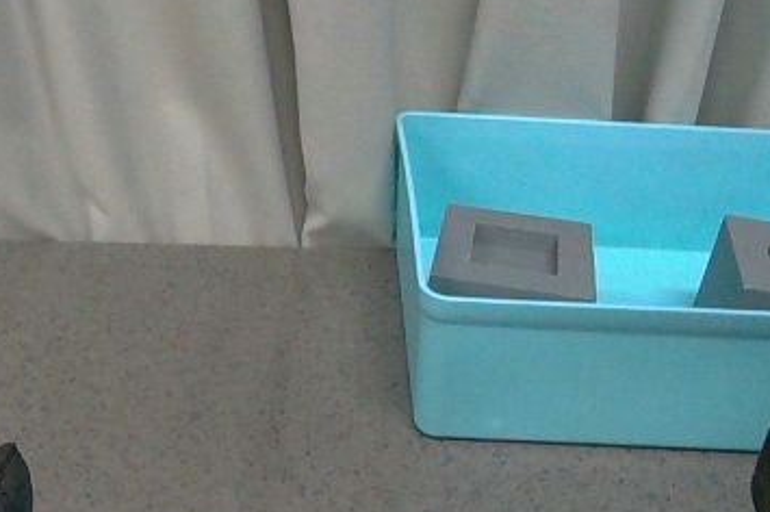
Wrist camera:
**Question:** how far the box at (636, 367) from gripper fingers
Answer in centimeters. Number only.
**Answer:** 38.1

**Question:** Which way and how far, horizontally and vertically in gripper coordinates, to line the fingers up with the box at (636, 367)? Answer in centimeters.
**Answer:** right 16.4 and down 18.3

